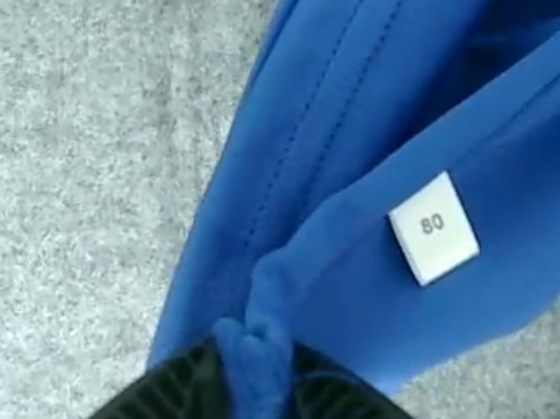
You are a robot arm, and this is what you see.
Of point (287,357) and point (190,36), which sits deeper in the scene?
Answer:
point (190,36)
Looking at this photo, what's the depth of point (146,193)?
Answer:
19 cm
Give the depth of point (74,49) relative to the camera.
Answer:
18 cm
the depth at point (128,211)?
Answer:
20 cm
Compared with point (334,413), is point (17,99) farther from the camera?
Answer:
yep
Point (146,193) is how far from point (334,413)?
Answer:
10 cm
